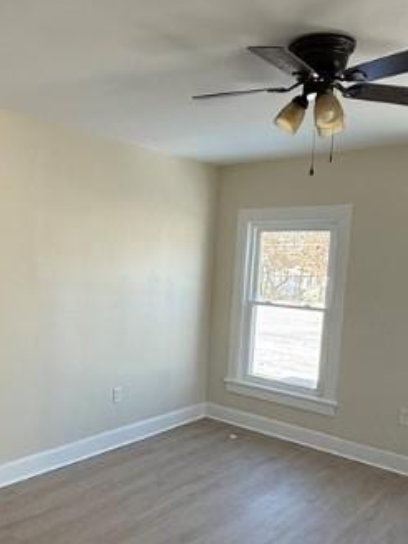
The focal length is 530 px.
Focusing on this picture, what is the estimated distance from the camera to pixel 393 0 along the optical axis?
2.04 metres

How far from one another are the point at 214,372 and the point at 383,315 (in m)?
1.72

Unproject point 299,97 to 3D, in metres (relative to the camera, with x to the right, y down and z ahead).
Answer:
(0.39, -0.75, 2.47)

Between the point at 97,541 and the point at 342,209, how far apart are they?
316 cm

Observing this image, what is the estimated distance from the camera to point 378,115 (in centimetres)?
352

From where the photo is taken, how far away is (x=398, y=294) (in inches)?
171

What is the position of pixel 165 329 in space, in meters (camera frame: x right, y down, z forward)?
(-0.38, 0.53, 4.79)

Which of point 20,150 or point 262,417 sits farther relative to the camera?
point 262,417

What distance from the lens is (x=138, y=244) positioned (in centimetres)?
441

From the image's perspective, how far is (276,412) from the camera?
4.94 m

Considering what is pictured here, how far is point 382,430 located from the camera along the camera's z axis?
4376mm

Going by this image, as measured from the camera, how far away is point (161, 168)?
4.62m

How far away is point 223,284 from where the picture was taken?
17.5 feet

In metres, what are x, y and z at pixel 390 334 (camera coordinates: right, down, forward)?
(1.39, 0.50, 4.37)

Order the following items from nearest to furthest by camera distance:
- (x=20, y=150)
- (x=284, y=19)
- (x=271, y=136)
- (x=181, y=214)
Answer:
(x=284, y=19) < (x=20, y=150) < (x=271, y=136) < (x=181, y=214)

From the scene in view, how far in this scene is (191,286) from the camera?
510 centimetres

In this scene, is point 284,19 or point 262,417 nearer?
point 284,19

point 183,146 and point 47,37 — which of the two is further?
point 183,146

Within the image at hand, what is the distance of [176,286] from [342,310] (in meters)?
1.42

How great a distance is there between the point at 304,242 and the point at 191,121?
5.82ft

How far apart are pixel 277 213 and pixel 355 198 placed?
2.27ft

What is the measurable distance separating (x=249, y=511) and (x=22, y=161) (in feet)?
8.80

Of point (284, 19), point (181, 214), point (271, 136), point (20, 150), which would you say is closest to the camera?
point (284, 19)
